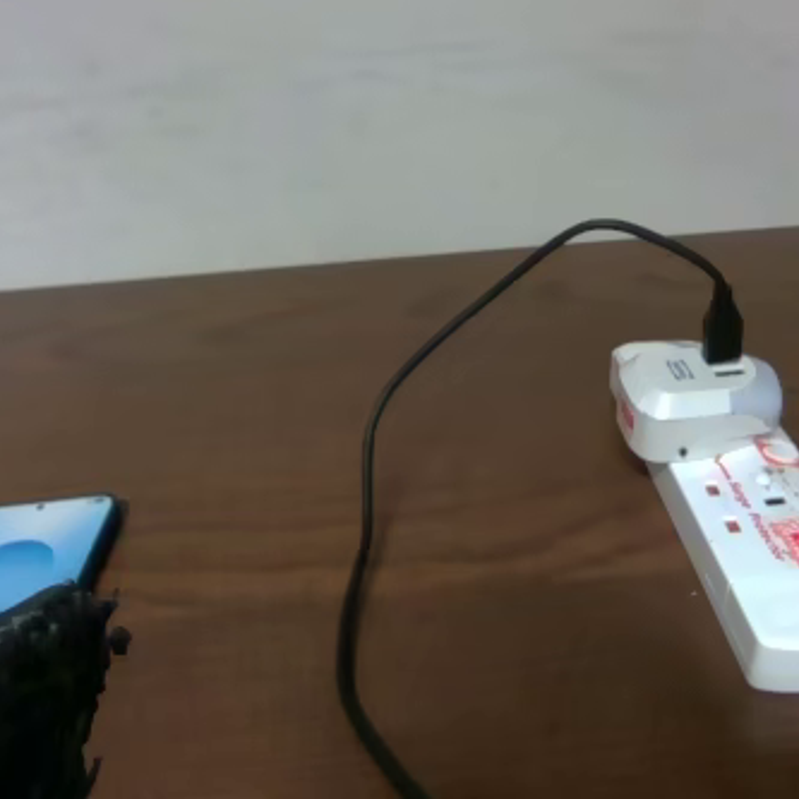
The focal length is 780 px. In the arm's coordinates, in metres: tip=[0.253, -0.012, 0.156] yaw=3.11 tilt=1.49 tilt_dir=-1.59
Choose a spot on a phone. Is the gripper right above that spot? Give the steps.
Phone: pixel (29, 545)
Where the gripper would land: below the image
Offset right in the image ≈ -0.204 m
Offset up in the image ≈ 0.192 m
Image right, in the arm's axes = (cos(yaw), sin(yaw)) = (cos(3.11), sin(3.11)) = (-1.000, 0.032)
Image up, in the arm's axes = (-sin(yaw), cos(yaw)) = (-0.032, -1.000)
Move = offset right × image right + offset up × image up = -0.204 × (-1.000, 0.032) + 0.192 × (-0.032, -1.000) = (0.198, -0.199) m
Goal = tip + move = (0.253, -0.012) + (0.198, -0.199) = (0.451, -0.211) m
Length of the move = √(0.198² + (-0.199)²) = 0.281 m
Lined up (within 0.02 m)? 0.281 ≥ 0.02, so no
